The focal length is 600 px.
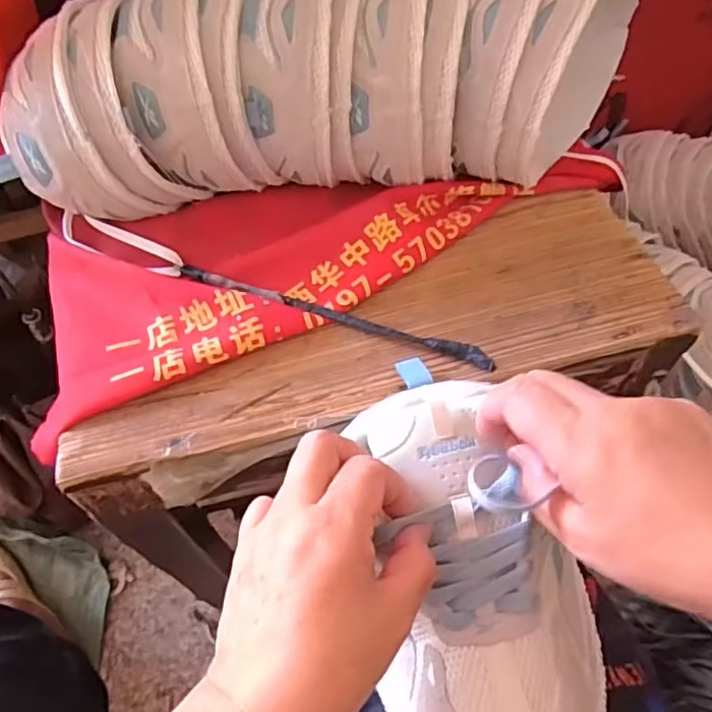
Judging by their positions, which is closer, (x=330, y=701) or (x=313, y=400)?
(x=330, y=701)

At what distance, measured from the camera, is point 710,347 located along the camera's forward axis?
0.547m

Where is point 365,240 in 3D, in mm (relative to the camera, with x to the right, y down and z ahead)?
(7, -84, 433)

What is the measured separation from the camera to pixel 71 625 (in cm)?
73.6

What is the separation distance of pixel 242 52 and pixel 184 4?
0.043 m

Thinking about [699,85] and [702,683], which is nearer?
[702,683]

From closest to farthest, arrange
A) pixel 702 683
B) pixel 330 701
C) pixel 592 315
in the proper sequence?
pixel 330 701, pixel 592 315, pixel 702 683

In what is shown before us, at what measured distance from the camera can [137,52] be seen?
368mm

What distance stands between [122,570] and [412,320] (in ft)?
1.921

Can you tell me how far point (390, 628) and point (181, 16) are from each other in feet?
1.180

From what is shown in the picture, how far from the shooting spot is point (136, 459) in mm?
363

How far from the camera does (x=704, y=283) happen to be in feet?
1.901

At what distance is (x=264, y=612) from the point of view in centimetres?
24.4

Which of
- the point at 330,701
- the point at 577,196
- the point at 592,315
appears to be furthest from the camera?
the point at 577,196

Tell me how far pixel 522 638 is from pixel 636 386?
0.231 m

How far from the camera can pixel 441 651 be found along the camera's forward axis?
30.9 cm

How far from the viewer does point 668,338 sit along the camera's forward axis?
405 millimetres

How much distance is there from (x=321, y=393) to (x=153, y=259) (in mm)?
166

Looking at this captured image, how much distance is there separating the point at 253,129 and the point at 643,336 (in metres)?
0.295

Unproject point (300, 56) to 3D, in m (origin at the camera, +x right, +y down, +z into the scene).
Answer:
(-0.034, -0.182, 0.363)

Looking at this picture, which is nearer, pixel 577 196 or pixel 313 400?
pixel 313 400

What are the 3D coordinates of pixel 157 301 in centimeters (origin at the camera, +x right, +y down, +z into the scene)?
(-13.6, -3.7, 40.7)

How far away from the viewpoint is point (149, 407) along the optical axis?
385mm
